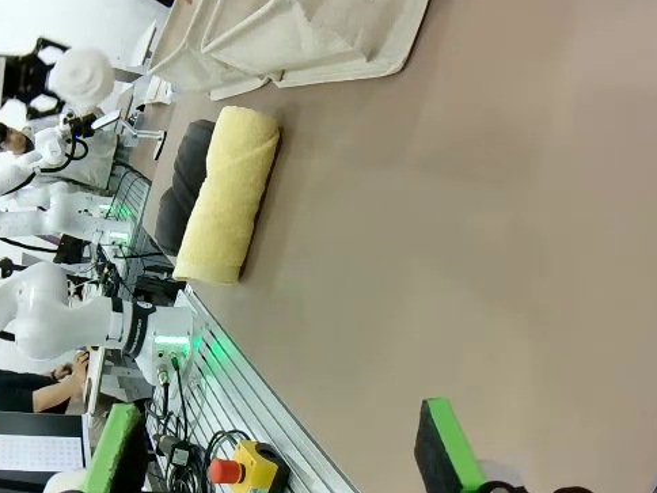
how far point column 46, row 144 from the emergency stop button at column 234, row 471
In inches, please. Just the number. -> 71.1
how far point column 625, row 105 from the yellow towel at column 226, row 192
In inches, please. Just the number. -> 16.9
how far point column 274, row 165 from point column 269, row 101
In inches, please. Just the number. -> 4.9
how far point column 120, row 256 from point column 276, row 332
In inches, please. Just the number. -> 70.3
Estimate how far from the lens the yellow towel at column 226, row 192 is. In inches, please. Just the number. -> 22.0
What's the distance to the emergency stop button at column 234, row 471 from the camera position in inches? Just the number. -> 25.0
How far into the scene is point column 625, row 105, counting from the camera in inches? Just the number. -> 9.5
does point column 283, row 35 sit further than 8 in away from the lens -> Yes.
